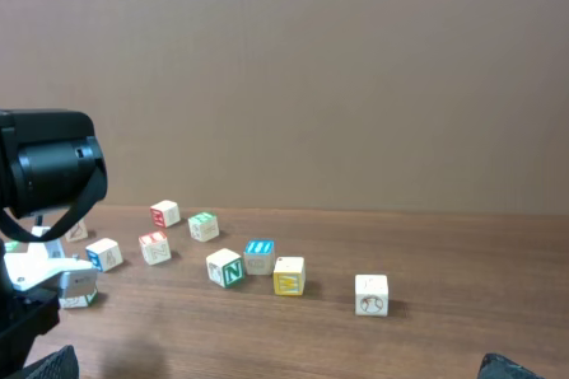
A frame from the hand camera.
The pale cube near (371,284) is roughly 3.0 centimetres across.
